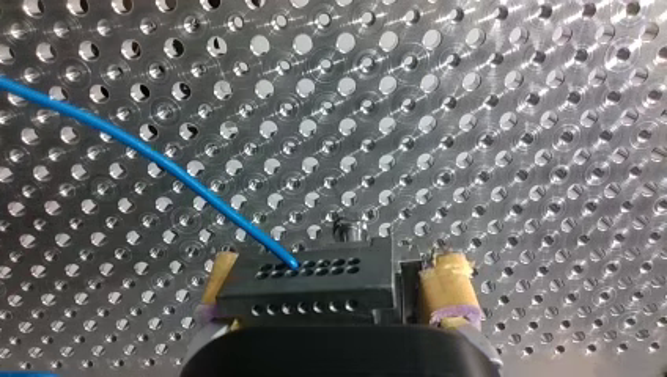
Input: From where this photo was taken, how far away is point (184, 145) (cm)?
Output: Depth: 28.3 centimetres.
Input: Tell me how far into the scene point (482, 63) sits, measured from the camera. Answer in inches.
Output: The depth is 10.6 inches.
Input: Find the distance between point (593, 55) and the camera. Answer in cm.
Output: I'd estimate 26.8 centimetres.
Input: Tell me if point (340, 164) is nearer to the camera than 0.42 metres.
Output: Yep
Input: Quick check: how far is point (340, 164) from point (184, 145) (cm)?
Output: It's about 9.4 centimetres.
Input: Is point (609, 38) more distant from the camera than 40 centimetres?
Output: Nope
